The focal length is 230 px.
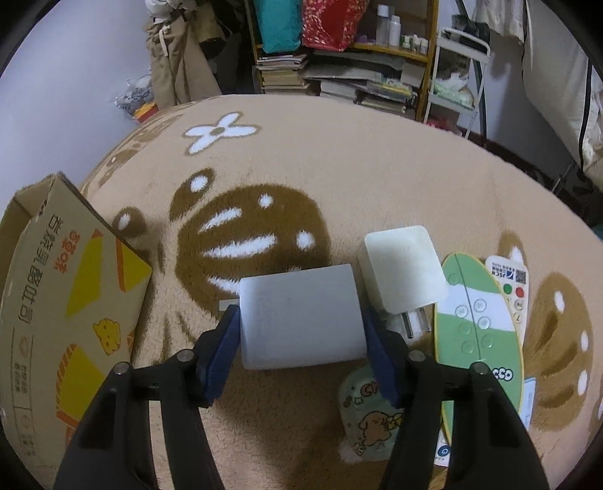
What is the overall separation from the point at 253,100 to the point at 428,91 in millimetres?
689

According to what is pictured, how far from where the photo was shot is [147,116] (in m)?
0.754

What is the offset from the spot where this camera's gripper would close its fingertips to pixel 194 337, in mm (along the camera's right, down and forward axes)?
(-69, 19, 2)

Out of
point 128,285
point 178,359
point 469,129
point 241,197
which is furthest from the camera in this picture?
point 469,129

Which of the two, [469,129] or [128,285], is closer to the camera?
[128,285]

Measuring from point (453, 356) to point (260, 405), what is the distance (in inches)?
4.49

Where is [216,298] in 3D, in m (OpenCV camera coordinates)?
(-0.055, 0.031, 0.144)

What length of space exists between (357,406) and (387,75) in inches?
39.62

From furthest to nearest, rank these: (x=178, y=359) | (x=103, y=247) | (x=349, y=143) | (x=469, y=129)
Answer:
(x=469, y=129) > (x=349, y=143) > (x=103, y=247) > (x=178, y=359)

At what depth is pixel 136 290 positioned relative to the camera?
0.135 meters

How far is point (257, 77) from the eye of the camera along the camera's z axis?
772 millimetres

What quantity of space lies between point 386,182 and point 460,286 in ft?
0.344

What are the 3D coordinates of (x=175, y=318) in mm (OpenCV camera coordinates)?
(-86, 47, 138)

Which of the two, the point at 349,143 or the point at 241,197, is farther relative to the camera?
the point at 349,143

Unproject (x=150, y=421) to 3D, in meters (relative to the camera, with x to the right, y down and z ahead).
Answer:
(-0.102, 0.116, 0.101)

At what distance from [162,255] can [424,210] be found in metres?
0.212

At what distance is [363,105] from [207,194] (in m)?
0.889

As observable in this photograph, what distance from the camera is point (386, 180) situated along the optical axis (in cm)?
18.4

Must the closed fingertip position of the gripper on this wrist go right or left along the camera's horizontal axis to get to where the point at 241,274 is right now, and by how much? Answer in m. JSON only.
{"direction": "left", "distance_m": 0.040}

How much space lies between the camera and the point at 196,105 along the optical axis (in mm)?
337

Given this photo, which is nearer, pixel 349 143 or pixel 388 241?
pixel 388 241

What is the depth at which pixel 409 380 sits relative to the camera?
0.064 meters

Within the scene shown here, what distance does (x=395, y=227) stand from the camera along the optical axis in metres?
0.159

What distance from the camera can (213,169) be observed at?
0.662 ft

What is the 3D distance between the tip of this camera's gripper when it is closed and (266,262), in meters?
0.044

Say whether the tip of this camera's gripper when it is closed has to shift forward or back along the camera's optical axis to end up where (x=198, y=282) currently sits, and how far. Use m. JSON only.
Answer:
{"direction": "forward", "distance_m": 0.020}

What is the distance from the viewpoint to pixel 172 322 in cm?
13.7
